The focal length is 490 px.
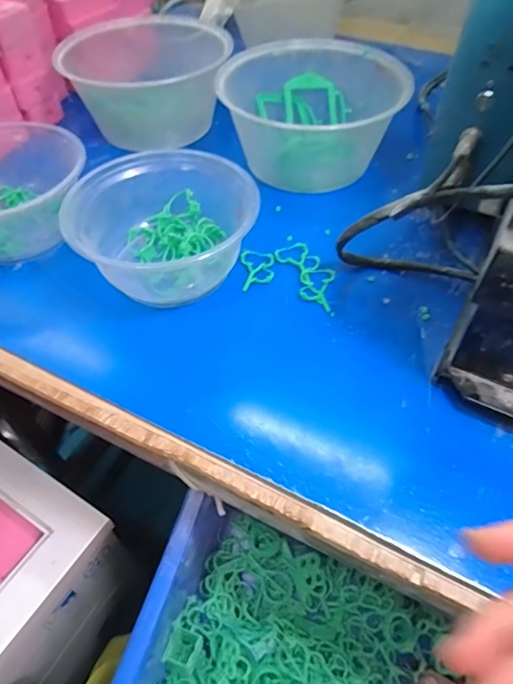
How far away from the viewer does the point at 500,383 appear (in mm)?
294

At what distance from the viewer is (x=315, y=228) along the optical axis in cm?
41.7

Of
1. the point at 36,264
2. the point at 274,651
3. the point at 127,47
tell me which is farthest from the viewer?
the point at 127,47

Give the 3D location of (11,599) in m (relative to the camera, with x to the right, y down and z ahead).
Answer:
(-0.191, 0.201, 0.382)

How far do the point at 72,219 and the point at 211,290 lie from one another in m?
0.111

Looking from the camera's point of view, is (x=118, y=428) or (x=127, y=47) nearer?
(x=118, y=428)

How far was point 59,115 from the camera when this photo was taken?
1.746 feet

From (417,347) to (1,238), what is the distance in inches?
12.84

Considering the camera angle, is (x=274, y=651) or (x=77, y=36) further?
(x=77, y=36)

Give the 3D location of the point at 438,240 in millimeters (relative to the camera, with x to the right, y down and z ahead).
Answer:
(151, -84, 406)

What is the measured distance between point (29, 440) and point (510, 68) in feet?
3.439

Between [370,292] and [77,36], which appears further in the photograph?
[77,36]

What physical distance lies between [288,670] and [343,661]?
38 mm

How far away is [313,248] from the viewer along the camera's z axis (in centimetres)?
39.7

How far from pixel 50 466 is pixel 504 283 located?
1026 mm

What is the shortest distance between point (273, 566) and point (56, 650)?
0.754 feet

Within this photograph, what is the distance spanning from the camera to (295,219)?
0.424 meters

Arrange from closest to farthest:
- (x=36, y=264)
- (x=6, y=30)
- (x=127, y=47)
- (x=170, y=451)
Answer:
1. (x=170, y=451)
2. (x=36, y=264)
3. (x=6, y=30)
4. (x=127, y=47)

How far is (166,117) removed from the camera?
18.49 inches

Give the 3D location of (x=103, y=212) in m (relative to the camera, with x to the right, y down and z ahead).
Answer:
(-0.117, -0.099, 0.374)

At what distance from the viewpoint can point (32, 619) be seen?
14.78 inches

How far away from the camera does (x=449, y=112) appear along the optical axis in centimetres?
35.5

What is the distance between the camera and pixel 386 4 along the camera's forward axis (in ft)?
2.210
